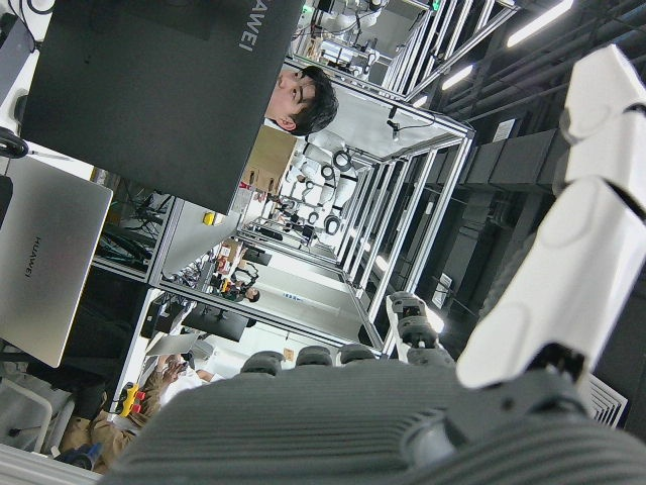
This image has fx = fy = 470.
Where along the depth axis is the point at (80, 157), counting from the camera?

25.3 in

From where this photo was taken, how far away is the point at (34, 249)?

31.2 in

Depth reading at the point at (163, 234)?

82.8 in

Along the viewing direction, how far away is the point at (222, 461)?

3.0 in

